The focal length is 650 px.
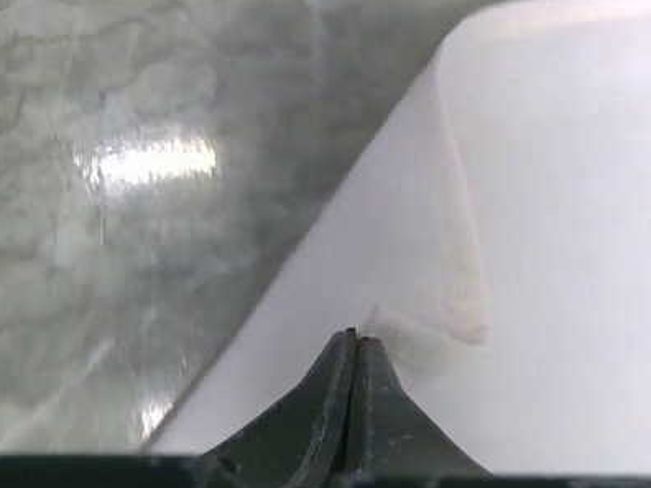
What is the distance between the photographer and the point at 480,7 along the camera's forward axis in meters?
0.18

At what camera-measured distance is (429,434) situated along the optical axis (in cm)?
8.7

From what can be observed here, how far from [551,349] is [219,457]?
0.472 ft

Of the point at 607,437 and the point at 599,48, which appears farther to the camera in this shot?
the point at 607,437

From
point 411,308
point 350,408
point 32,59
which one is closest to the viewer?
point 350,408

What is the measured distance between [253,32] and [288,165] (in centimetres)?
3.6

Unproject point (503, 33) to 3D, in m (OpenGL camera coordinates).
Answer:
(0.050, 0.059, -0.179)

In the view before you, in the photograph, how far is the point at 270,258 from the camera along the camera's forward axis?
18.4 centimetres

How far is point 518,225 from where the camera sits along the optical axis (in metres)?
0.19

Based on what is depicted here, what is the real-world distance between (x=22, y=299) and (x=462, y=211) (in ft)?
0.41

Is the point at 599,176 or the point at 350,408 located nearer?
the point at 350,408

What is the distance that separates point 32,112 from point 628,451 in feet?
0.68

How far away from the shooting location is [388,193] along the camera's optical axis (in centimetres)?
18.4

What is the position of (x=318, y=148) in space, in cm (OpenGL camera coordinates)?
(-0.2, 2.6, -18.0)

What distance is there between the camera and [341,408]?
3.88 inches

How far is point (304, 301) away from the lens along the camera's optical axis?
0.19 meters

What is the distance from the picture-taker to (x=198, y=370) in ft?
0.61

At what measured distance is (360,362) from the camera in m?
0.12

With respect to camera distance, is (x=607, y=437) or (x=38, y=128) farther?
(x=607, y=437)

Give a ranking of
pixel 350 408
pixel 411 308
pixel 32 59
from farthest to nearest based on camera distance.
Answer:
pixel 411 308
pixel 32 59
pixel 350 408

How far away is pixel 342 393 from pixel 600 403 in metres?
0.13

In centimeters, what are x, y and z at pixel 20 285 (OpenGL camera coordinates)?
(-8.1, -1.1, -17.9)

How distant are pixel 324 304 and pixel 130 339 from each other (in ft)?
0.18
